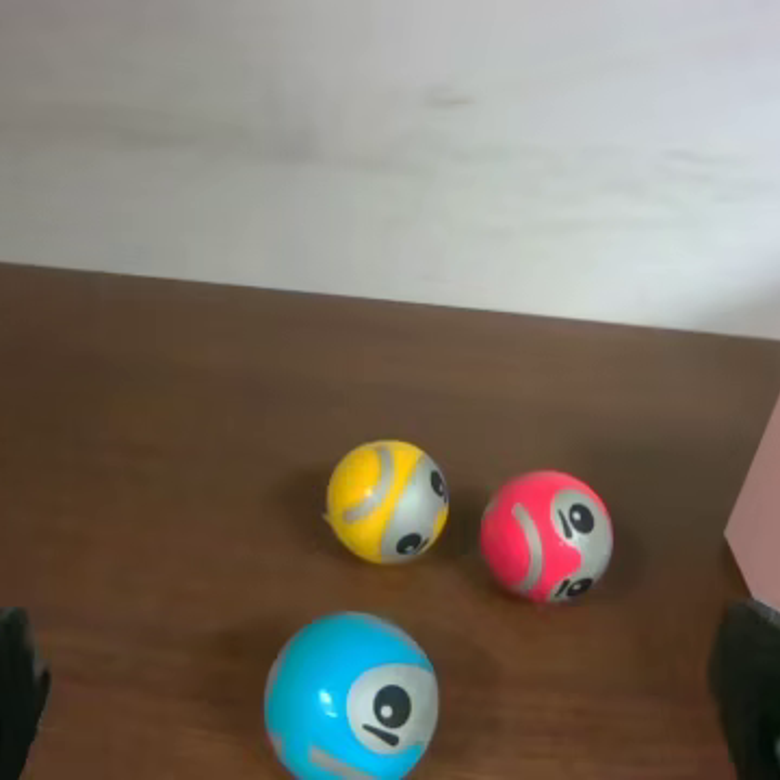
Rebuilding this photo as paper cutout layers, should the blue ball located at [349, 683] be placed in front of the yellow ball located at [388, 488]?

yes

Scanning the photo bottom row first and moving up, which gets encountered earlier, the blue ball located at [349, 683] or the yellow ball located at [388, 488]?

the blue ball

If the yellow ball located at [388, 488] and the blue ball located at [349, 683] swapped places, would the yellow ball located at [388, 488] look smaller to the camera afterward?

no

